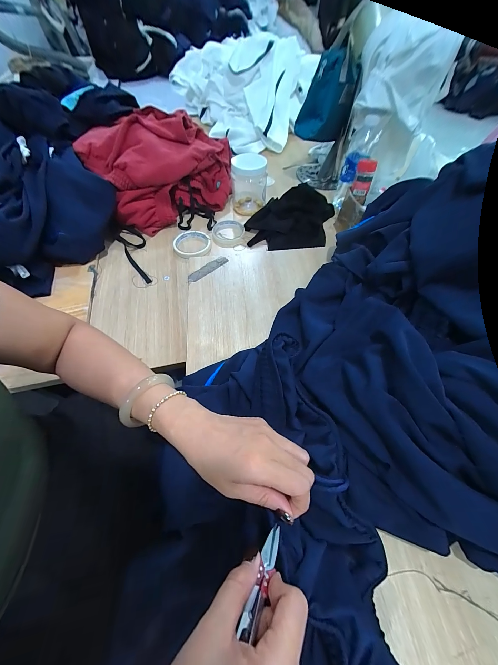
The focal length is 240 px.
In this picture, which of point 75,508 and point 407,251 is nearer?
point 75,508

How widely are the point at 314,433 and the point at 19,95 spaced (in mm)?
889

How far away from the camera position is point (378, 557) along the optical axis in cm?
24.8

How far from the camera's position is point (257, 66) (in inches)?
35.52

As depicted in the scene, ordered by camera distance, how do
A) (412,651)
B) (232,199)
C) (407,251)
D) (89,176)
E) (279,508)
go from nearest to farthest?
(279,508) → (412,651) → (407,251) → (89,176) → (232,199)

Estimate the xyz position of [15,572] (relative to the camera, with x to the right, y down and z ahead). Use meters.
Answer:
(-0.220, 0.225, 0.223)

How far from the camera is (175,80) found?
4.018ft

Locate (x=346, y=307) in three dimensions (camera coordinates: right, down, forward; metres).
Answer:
(0.167, -0.043, 0.405)

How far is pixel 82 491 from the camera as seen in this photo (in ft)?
0.918

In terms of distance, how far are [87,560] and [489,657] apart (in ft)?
1.374

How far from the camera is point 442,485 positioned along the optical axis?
0.835 feet

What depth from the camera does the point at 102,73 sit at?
127.7cm

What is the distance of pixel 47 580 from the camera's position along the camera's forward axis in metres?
0.232

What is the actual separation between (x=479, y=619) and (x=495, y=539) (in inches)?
3.81

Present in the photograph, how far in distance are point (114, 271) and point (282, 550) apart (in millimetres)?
608

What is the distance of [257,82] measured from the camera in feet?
3.085

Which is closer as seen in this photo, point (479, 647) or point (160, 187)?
point (479, 647)

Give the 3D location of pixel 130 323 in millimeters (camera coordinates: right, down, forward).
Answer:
(-246, -18, 493)

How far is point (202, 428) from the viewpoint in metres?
0.234

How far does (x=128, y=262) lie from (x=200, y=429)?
1.657 ft

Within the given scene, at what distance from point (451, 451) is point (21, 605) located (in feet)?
1.454

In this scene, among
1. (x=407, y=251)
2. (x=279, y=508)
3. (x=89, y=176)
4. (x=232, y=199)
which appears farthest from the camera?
(x=232, y=199)

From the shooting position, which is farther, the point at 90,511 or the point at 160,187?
the point at 160,187
